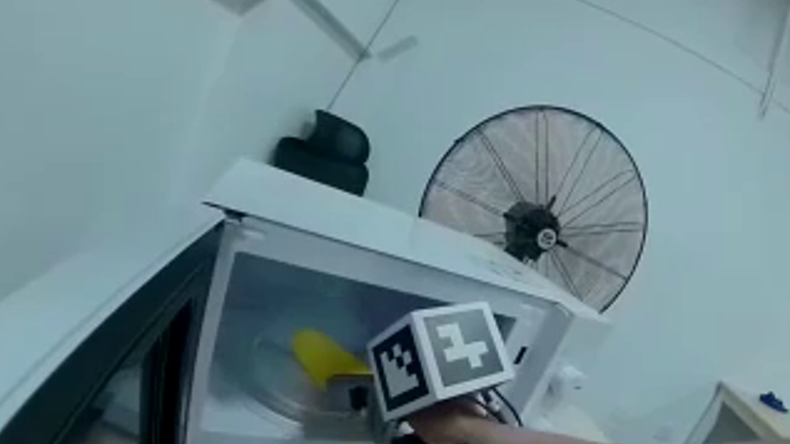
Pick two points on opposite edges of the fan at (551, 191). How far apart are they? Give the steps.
Physical size ≈ 66.7 cm
Opposite edges: (456, 140), (643, 240)
Size in pixels = √((643 − 456)² + (240 − 140)²) = 212 px
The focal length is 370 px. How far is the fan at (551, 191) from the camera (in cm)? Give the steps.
Depth = focal length × physical size / size in pixels = 370 × 66.7 / 212 = 116.4 cm
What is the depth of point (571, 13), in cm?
149.4
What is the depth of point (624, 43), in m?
1.48
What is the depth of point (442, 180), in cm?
116.7
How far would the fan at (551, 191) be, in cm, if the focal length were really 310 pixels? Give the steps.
Depth = focal length × physical size / size in pixels = 310 × 66.7 / 212 = 97.5 cm
